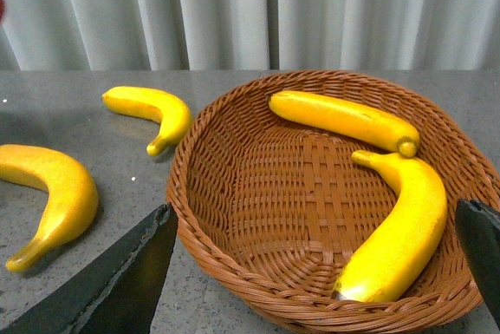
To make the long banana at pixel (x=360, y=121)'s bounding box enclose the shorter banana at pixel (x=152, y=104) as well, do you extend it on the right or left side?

Left.

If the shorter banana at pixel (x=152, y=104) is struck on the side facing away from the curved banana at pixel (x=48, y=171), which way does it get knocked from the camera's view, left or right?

Left.

